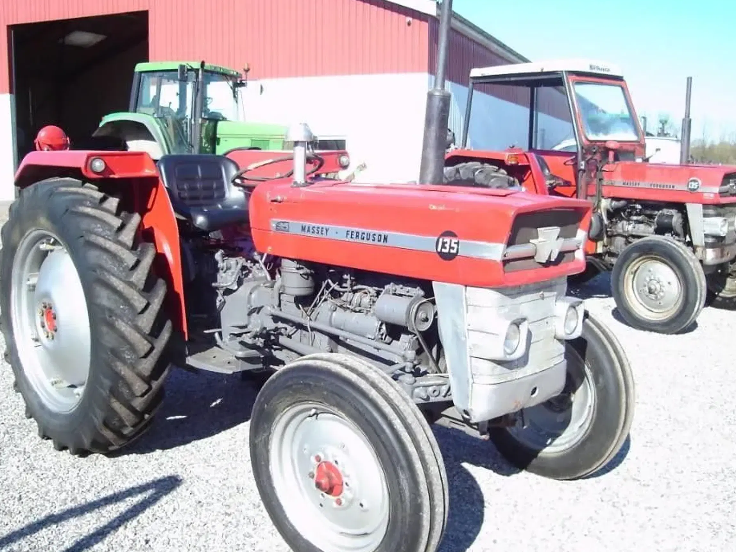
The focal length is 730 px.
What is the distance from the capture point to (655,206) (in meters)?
6.51

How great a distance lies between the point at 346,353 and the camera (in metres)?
2.71

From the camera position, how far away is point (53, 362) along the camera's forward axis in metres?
3.28

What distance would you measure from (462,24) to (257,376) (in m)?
10.7

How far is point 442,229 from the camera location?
2.33 metres

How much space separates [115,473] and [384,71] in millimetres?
9784

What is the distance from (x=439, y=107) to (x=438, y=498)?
147cm

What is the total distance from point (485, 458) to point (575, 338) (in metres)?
0.87

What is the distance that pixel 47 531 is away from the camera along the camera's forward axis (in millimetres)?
2550

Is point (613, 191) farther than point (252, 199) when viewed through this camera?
Yes

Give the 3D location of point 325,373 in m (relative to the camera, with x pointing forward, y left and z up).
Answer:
(2.22, 0.13, -0.30)

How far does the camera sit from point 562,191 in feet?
21.9

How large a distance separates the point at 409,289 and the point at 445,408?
0.46 metres

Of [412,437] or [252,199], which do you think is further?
[252,199]

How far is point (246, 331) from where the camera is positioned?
10.2ft

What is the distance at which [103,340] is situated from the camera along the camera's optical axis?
279 centimetres

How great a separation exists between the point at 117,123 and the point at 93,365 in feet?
25.9

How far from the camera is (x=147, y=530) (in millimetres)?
2574

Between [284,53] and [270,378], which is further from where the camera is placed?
[284,53]

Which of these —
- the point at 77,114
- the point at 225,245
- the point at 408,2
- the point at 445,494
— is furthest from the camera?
the point at 77,114

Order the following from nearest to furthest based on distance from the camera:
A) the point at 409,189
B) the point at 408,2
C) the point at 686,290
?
the point at 409,189 < the point at 686,290 < the point at 408,2

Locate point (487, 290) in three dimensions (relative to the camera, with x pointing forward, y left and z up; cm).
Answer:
(227, -37, -5)

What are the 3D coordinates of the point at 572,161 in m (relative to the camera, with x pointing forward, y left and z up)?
(6.60, -1.84, 1.03)
